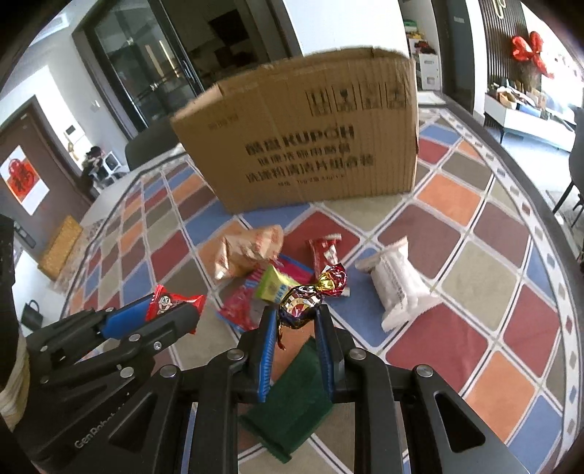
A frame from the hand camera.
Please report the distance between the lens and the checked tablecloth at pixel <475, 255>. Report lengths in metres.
0.161m
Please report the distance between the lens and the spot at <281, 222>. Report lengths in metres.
0.253m
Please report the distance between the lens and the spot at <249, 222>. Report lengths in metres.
0.268m
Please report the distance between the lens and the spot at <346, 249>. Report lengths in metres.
0.208m
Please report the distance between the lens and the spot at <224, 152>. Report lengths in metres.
0.202m
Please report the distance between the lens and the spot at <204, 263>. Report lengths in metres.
0.252m
